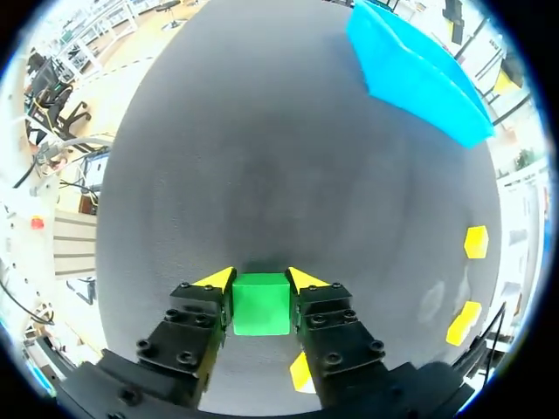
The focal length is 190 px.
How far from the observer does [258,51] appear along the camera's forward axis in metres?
0.139

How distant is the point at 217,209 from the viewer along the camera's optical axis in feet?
0.374

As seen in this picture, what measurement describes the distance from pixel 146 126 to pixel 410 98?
247 millimetres

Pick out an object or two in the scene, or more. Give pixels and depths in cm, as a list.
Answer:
- green cube (260, 302): 8.2 cm

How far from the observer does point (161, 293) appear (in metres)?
0.104

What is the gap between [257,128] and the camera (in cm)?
12.3

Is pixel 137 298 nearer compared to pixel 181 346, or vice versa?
pixel 181 346

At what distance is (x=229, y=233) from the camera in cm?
11.2

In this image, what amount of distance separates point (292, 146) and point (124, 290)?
6.80 inches

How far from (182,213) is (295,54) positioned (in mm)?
179

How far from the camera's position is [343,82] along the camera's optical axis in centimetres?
13.4

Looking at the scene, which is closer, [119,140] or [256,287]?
[256,287]

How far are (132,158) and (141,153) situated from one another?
11 mm

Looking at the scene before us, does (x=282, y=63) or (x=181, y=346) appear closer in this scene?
(x=181, y=346)

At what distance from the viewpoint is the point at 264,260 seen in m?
0.110

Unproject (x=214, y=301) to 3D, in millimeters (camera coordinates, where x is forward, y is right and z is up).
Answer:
(65, -22, -39)

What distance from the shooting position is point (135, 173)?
117 mm

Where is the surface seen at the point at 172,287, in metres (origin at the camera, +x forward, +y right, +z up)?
(0.105, -0.066, -0.057)
